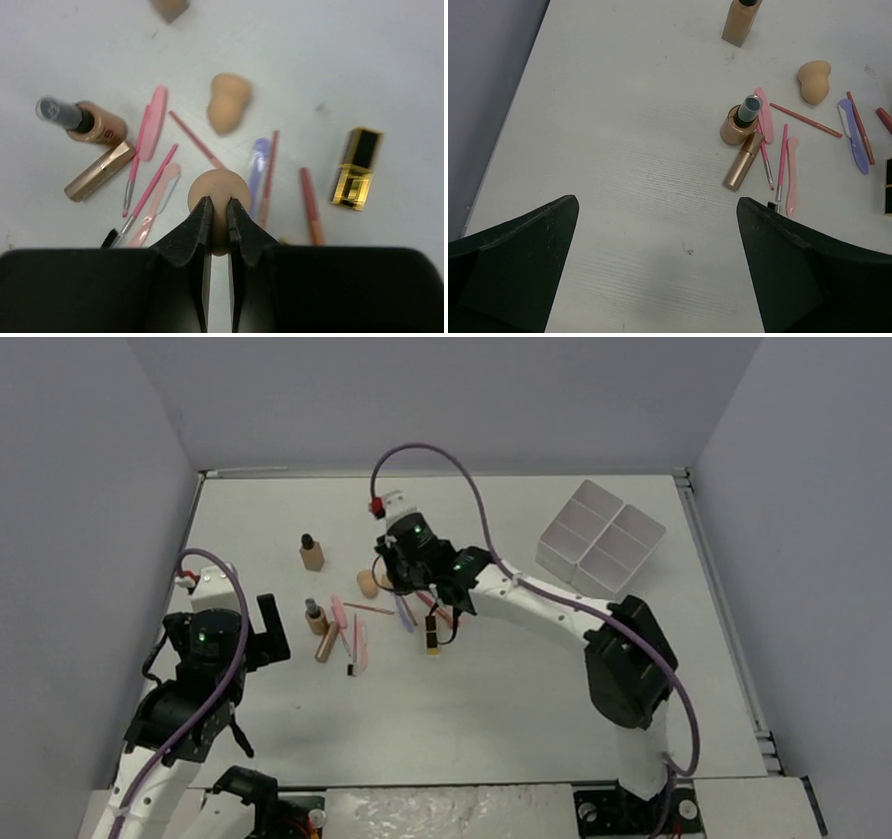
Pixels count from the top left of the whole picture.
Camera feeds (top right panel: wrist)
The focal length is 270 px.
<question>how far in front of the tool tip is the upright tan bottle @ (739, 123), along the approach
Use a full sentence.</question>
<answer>Counting only the direction the gripper points, the upright tan bottle @ (739, 123) is ahead of the jaw tips by 0.149 m.</answer>
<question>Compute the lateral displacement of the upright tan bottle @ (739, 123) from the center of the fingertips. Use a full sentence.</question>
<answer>The side-to-side move that centers the gripper on the upright tan bottle @ (739, 123) is 0.085 m right.</answer>
